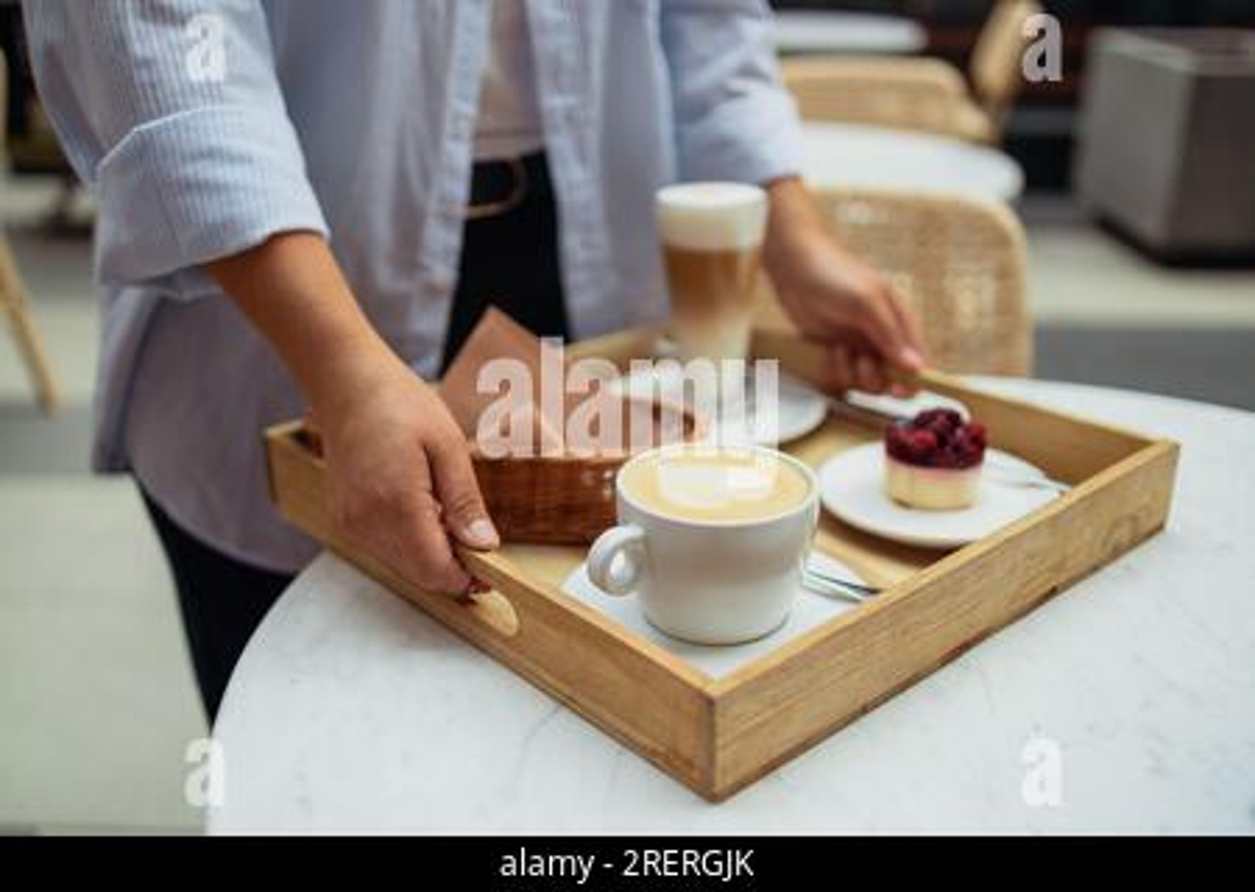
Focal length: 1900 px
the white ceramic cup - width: 10.4 centimeters
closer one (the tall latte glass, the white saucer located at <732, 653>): the white saucer
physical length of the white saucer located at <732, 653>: 15.6 centimeters
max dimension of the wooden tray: 45.7 centimeters
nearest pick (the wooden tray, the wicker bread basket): the wooden tray
